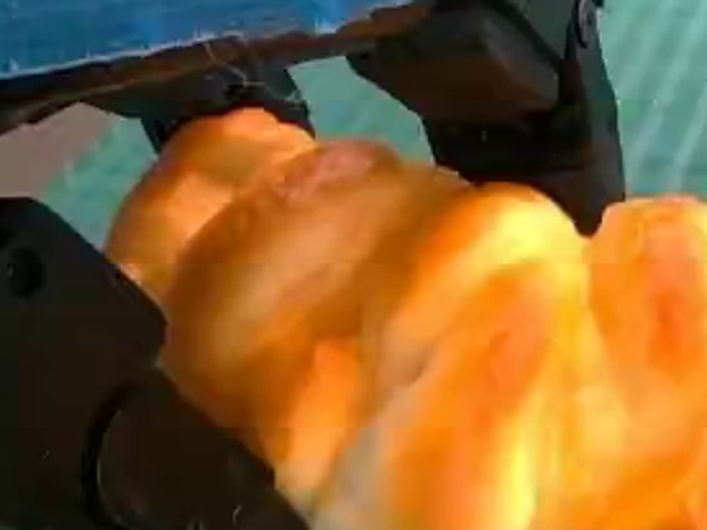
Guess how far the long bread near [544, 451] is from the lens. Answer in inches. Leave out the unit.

4.4

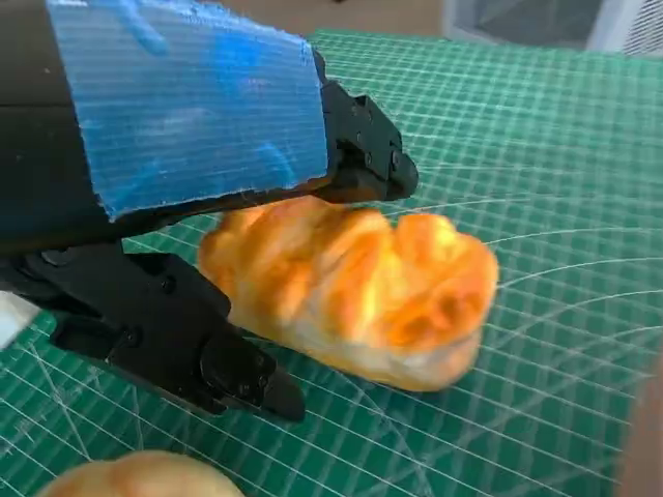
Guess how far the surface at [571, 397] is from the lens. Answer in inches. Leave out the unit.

5.5

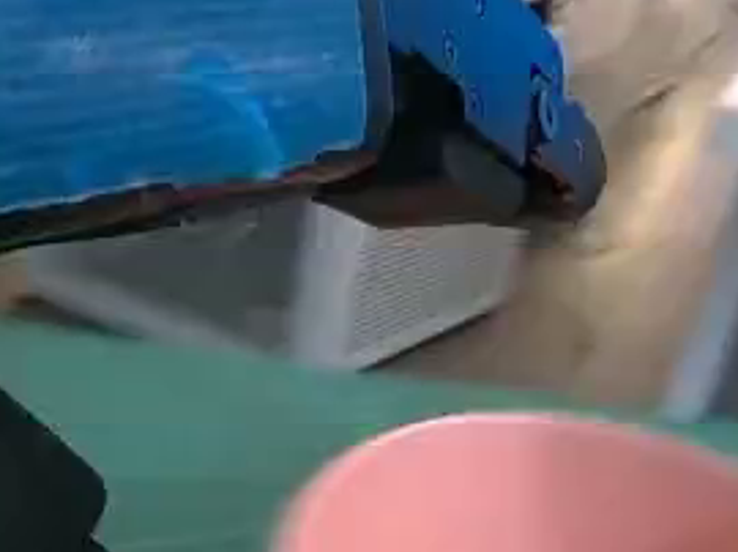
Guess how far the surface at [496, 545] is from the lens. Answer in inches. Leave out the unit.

14.1

